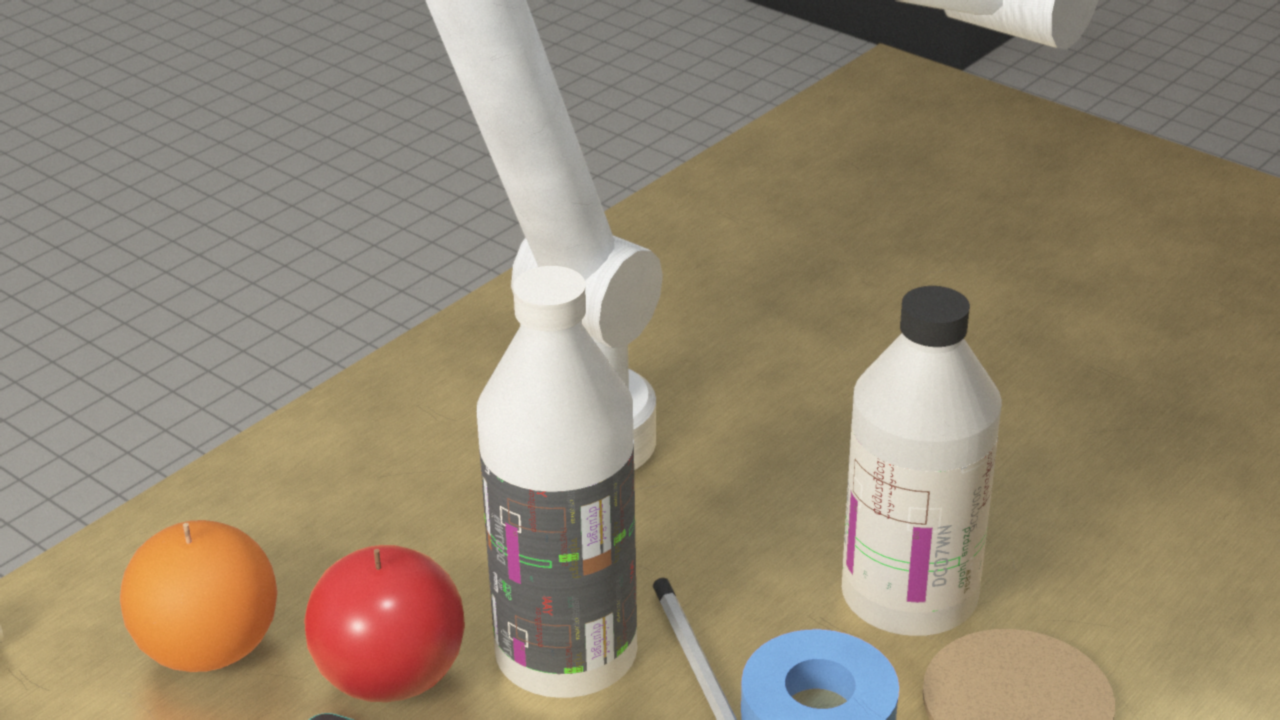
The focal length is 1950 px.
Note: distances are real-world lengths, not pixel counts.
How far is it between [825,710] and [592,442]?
0.540ft

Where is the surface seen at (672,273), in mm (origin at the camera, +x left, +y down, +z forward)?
(-20, -53, 1199)

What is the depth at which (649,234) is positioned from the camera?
1236mm

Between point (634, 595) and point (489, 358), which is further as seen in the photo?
point (489, 358)

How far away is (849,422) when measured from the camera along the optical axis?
1073 millimetres

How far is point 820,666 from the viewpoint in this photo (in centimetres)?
89.8

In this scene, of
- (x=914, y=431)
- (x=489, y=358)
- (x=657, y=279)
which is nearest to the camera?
(x=914, y=431)

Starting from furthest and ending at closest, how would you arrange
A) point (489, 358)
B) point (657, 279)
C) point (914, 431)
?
point (489, 358), point (657, 279), point (914, 431)

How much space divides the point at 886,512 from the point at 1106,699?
0.431 feet

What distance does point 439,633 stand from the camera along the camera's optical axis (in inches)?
34.38

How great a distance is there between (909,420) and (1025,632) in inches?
5.33

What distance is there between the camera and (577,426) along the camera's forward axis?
2.694 ft

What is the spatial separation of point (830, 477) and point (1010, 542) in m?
0.102

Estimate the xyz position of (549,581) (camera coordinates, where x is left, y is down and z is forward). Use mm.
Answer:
(40, 98, 862)

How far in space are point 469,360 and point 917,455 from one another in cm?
34.0

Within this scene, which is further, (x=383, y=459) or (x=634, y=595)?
(x=383, y=459)

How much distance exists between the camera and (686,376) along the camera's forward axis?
1110 mm

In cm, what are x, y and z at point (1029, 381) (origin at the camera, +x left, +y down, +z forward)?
(-22.0, 1.2, 110.2)

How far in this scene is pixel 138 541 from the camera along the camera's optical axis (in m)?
0.998

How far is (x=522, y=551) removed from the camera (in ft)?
2.811

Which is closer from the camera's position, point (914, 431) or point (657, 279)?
point (914, 431)

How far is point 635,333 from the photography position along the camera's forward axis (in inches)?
39.26

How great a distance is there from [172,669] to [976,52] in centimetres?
212.6
